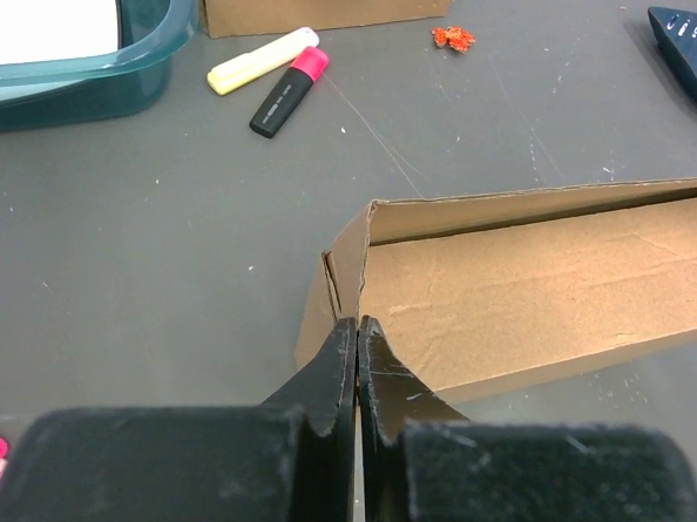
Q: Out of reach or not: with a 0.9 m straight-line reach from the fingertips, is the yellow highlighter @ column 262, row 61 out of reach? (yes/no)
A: no
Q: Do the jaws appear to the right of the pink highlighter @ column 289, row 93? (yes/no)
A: yes
